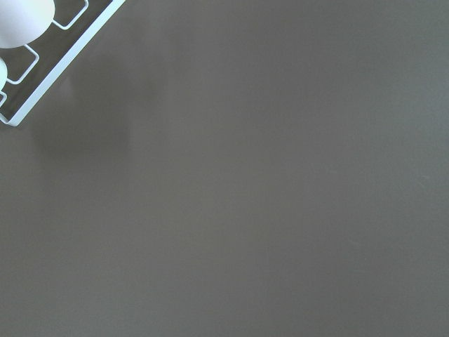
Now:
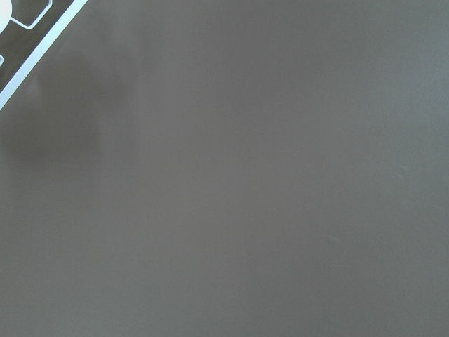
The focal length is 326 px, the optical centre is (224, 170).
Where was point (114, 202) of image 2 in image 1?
[141, 202]
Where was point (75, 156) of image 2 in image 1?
[104, 156]
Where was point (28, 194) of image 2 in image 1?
[57, 191]
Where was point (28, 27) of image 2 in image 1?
[64, 27]
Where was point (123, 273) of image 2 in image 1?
[148, 273]
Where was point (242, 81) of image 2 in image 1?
[272, 88]
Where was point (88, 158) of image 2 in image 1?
[117, 158]
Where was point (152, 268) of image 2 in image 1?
[177, 269]
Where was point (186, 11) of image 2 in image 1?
[219, 18]
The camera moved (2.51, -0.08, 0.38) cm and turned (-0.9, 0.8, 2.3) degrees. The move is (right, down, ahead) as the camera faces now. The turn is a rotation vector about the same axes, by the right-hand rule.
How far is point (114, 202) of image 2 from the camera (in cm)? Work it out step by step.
In image 1: (141, 202)
Lens distortion: small
Without the rotation = (141, 202) rotated by (0.9, -0.8, -2.3) degrees = (138, 200)
Shift in x = 138 - 114 = 24 px
Pixels from centre = 138 - 224 = -86 px
Depth = (focal length * move right - pixels from centre * move ahead) / shift = (326 * 2.51 - (-86) * 0.38) / 24 = (818.26 - (-32.68)) / 24 = 850.94 / 24 = 35.5 cm
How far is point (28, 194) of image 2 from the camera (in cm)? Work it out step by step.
In image 1: (57, 191)
Lens distortion: small
Without the rotation = (57, 191) rotated by (0.9, -0.8, -2.3) degrees = (52, 193)
Shift in x = 52 - 28 = 24 px
Pixels from centre = 52 - 224 = -172 px
Depth = (focal length * move right - pixels from centre * move ahead) / shift = (326 * 2.51 - (-172) * 0.38) / 24 = (818.26 - (-65.36)) / 24 = 883.62 / 24 = 36.8 cm
